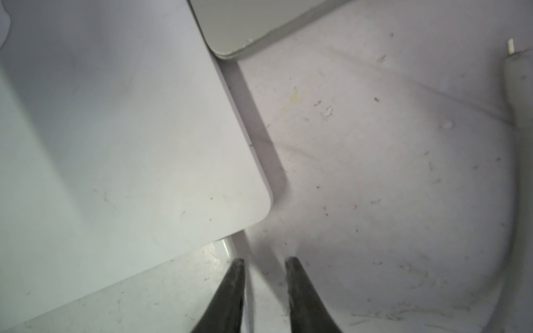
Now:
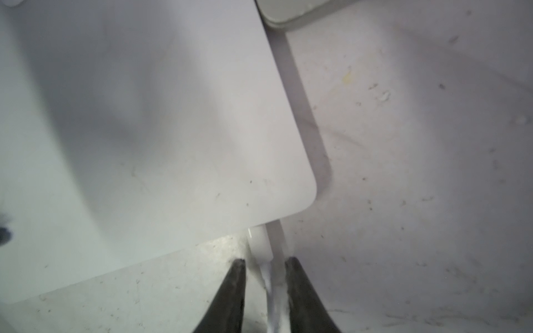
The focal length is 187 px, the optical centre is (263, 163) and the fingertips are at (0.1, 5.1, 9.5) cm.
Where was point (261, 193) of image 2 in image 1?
[221, 207]
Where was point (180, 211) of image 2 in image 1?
[151, 230]
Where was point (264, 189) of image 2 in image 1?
[224, 204]
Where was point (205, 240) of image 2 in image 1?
[177, 255]
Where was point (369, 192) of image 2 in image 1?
[324, 199]
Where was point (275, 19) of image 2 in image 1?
[222, 53]
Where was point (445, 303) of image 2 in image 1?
[402, 298]
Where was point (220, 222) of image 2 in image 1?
[189, 238]
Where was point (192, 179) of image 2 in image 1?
[159, 200]
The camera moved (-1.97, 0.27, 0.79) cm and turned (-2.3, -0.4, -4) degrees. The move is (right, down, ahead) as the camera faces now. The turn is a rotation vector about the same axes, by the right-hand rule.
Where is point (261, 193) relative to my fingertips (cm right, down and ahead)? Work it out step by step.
In image 1: (221, 207)
Lens distortion: small
Without the rotation = (221, 207) rotated by (2.3, 0.4, 4) degrees = (220, 196)
Parallax in x = 220 - 261 = -41 px
Pixels from centre = 220 - 263 = -43 px
Depth = (focal length × move right - pixels from centre × move ahead) / parallax = (187 × (-1.97) - (-43) × 0.79) / (-41) = (-368.39 - (-33.97)) / (-41) = -334.42 / (-41) = 8.2 cm
Right of the camera = (x - centre x) × depth / focal length = (261 - 263) × 8.2 / 187 = -0.1 cm
Down from the camera = (y - centre y) × depth / focal length = (193 - 163) × 8.2 / 187 = 1.3 cm
Offset = (right, down, depth) - fingertips = (-0.1, 1.3, 8.2) - (0.1, 5.1, 9.5) = (-0.2, -3.8, -1.3) cm
If I closed now, would that point be between the fingertips? no
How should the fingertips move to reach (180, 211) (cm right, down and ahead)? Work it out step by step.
In image 1: (151, 230)
Lens distortion: small
Without the rotation = (151, 230) rotated by (2.3, 0.4, 4) degrees = (150, 214)
Parallax in x = 150 - 180 = -30 px
Pixels from centre = 150 - 263 = -113 px
Depth = (focal length × move right - pixels from centre × move ahead) / parallax = (187 × (-1.97) - (-113) × 0.79) / (-30) = (-368.39 - (-89.27)) / (-30) = -279.12 / (-30) = 9.3 cm
Right of the camera = (x - centre x) × depth / focal length = (180 - 263) × 9.3 / 187 = -4.1 cm
Down from the camera = (y - centre y) × depth / focal length = (211 - 163) × 9.3 / 187 = 2.4 cm
Offset = (right, down, depth) - fingertips = (-4.1, 2.4, 9.3) - (0.1, 5.1, 9.5) = (-4.2, -2.7, -0.2) cm
If I closed now, would that point be between the fingertips? no
